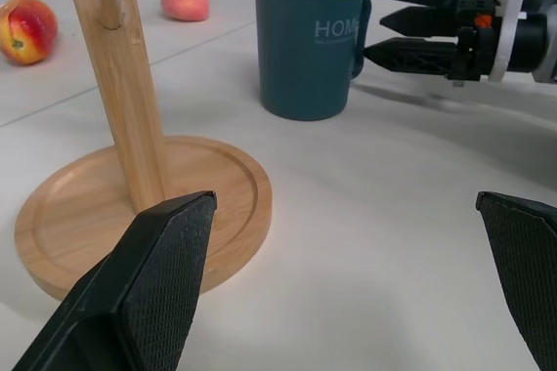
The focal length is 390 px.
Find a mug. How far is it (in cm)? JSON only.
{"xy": [308, 45], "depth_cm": 27.7}
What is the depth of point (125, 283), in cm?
6.0
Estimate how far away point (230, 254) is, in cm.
18.6
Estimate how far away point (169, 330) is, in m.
0.072
